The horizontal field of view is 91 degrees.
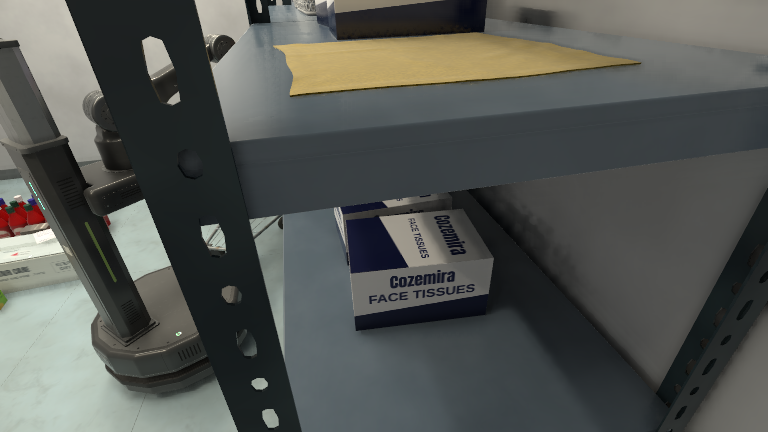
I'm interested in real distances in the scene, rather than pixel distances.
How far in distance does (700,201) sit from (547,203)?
0.851ft

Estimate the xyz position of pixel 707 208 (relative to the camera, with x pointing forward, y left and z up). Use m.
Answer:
(0.385, -0.327, 0.008)

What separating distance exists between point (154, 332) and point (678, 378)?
5.186 feet

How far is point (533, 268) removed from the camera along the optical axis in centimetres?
67.8

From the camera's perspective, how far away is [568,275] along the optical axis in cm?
61.8

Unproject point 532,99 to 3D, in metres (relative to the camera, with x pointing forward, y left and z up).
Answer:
(0.213, -0.083, 0.065)

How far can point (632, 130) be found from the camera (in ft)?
0.70

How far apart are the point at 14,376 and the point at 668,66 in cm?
230.9

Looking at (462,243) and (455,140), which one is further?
(462,243)

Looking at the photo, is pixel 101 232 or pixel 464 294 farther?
pixel 101 232

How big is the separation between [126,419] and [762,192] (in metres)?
1.84

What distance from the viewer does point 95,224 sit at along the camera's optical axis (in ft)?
3.94

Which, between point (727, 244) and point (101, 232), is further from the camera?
point (101, 232)

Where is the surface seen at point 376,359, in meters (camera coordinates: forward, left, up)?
(0.522, 0.010, -0.196)

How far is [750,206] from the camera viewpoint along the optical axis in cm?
34.7

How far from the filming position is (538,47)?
0.37m

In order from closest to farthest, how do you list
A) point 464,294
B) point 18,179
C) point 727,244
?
point 727,244
point 464,294
point 18,179

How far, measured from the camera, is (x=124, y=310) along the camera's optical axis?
1348 millimetres

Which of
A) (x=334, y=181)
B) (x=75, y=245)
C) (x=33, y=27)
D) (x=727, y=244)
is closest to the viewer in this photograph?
(x=334, y=181)

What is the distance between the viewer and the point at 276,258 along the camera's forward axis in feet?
7.30

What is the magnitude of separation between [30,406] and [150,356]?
586 millimetres

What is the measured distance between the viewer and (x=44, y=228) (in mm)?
2210

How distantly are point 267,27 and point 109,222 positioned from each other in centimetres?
255.2
